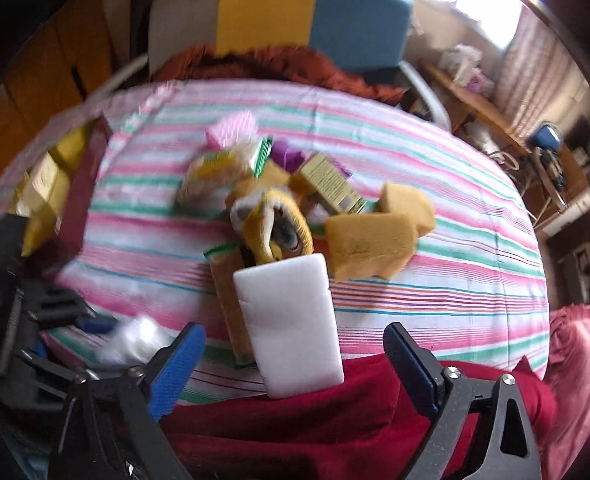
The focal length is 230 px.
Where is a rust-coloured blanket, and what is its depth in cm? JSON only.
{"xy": [304, 65], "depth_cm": 40.0}
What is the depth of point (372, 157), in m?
0.294
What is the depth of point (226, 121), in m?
0.251
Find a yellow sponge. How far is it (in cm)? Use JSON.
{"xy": [396, 199], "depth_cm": 22.0}
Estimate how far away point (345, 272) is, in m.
0.190
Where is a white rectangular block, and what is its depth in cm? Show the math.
Pixel: (285, 299)
Edges: (249, 336), (335, 318)
Apparent span = sqrt((335 - 249)^2 + (336 - 318)^2) = 88 px
True span ≈ 5.5 cm
Depth = focal length * true span / apparent span = 230 * 5.5 / 88 = 14.4 cm
